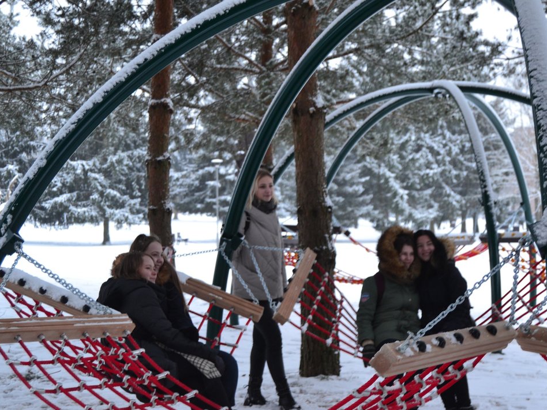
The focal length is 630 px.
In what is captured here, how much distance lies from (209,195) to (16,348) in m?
28.5

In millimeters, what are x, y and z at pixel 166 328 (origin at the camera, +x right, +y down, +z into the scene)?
(-472, 544, 2782)

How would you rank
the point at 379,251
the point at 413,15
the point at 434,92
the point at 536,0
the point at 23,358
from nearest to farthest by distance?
1. the point at 536,0
2. the point at 379,251
3. the point at 23,358
4. the point at 434,92
5. the point at 413,15

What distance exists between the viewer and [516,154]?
6926 millimetres

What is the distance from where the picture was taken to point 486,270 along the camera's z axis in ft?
47.6

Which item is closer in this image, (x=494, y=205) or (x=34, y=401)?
(x=34, y=401)

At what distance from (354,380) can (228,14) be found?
2814 millimetres

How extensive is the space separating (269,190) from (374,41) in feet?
16.6

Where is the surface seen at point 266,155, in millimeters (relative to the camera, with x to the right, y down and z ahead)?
(-100, -736, 9508)

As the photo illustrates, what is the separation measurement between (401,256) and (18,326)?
1.74 meters

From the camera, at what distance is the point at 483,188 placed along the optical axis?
5.81 meters

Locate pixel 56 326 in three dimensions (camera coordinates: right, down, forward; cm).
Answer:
(-86, 48, 248)

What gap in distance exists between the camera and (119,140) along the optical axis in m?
26.8

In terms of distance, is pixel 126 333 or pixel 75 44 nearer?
pixel 126 333

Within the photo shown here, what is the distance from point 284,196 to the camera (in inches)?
1261

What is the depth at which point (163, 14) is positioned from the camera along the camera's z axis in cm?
603

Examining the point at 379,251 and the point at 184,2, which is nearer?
the point at 379,251

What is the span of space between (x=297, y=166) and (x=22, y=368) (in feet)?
8.37

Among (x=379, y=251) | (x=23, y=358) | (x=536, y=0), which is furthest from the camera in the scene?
(x=23, y=358)

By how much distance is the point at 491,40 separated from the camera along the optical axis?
7.70m

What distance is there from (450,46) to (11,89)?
5.78 m

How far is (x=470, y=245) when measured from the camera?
2229 centimetres

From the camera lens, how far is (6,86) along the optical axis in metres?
7.15
